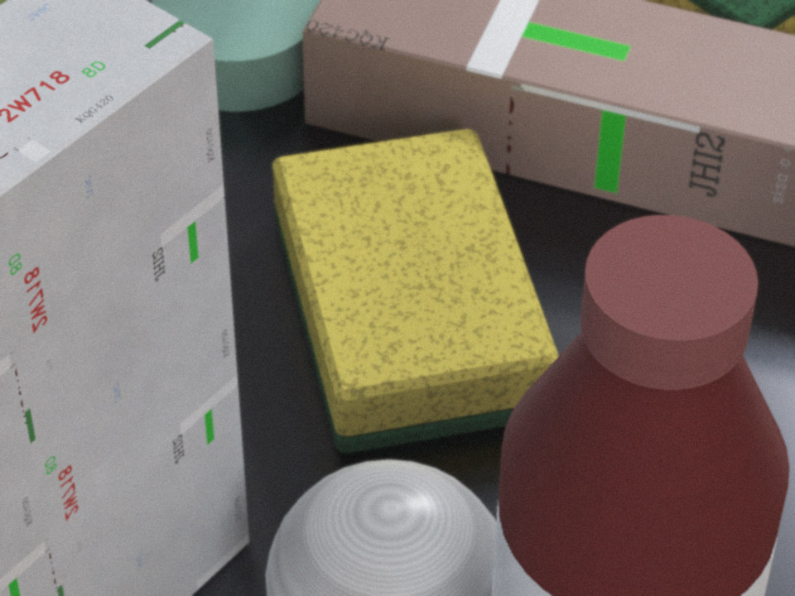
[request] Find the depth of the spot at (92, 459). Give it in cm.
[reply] 46.9 centimetres
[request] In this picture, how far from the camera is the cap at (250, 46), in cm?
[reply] 64.5 centimetres
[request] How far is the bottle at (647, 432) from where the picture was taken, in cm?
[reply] 39.1 centimetres
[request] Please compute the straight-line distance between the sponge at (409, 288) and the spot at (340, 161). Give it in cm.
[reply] 5.1 centimetres
